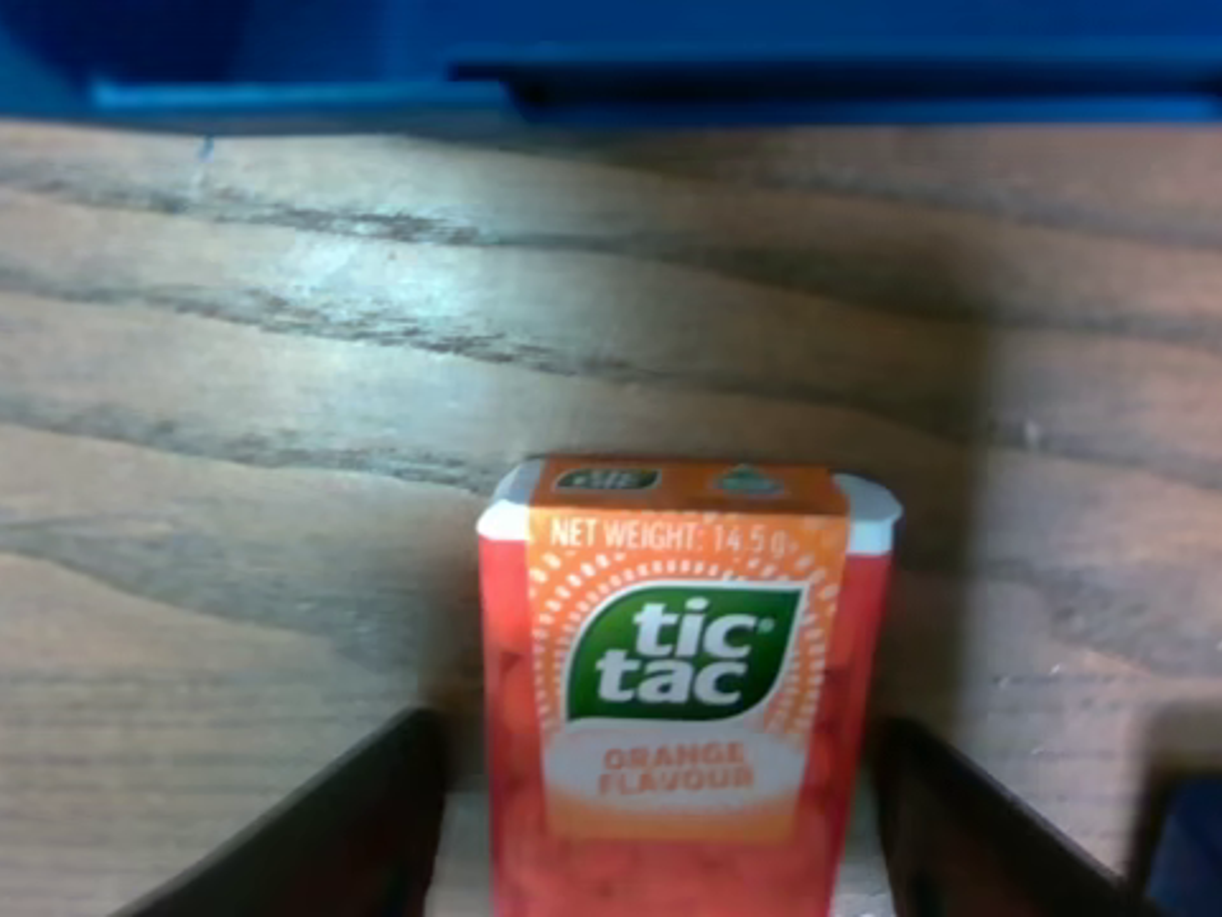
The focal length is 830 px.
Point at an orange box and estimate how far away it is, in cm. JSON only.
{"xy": [688, 574], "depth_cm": 7.6}
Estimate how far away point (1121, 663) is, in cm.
9.8
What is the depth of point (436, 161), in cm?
8.3
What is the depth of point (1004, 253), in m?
0.086
